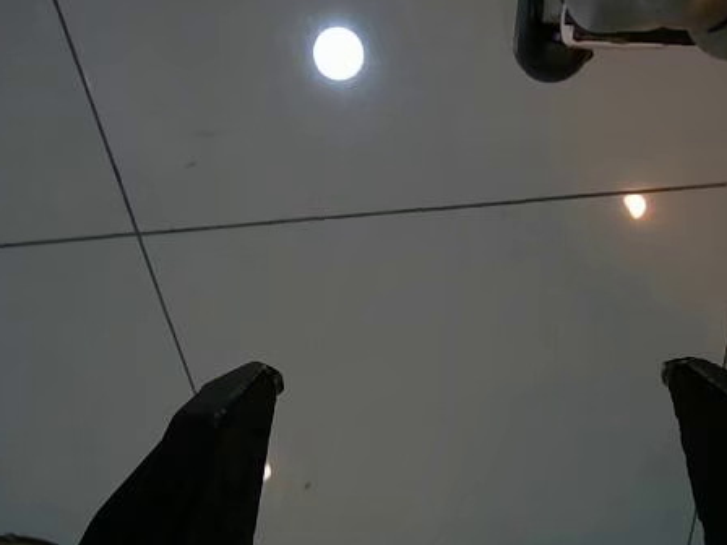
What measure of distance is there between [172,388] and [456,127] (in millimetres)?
436

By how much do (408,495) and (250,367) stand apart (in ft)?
2.511

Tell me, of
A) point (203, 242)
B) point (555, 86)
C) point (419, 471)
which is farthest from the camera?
point (419, 471)

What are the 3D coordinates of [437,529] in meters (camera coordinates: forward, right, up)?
(0.846, 0.097, -0.339)

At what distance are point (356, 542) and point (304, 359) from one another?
1.030 ft

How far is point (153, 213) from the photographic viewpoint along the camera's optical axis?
0.652 m

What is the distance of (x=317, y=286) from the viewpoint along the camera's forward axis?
67.3 cm

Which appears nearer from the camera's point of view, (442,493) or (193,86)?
(193,86)

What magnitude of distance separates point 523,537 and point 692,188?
0.513 m

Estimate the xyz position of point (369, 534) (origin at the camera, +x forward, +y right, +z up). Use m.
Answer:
(0.863, 0.008, -0.349)

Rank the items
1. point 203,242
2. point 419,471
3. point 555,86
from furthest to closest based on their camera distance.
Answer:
point 419,471
point 203,242
point 555,86

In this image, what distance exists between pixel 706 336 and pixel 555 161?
25.9 cm

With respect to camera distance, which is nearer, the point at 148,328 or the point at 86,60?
the point at 86,60

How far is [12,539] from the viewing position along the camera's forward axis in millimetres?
915

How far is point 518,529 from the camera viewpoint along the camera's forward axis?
0.833m

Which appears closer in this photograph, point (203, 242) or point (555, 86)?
point (555, 86)

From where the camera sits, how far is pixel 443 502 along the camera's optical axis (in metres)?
0.819

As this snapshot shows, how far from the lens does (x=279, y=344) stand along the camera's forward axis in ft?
2.341

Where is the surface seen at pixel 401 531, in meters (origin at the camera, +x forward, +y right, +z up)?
(0.854, 0.050, -0.343)

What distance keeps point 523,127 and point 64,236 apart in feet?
1.494

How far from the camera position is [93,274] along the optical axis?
694 mm

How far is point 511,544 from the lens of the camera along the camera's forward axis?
84.8cm

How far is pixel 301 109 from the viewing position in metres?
0.587
